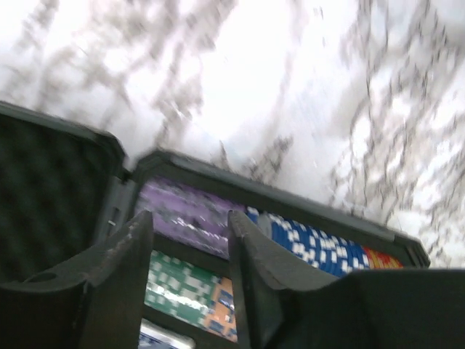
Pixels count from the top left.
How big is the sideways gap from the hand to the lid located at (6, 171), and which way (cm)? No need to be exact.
Left 13 centimeters.
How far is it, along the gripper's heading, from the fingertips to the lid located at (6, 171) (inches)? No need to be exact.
About 2 inches.
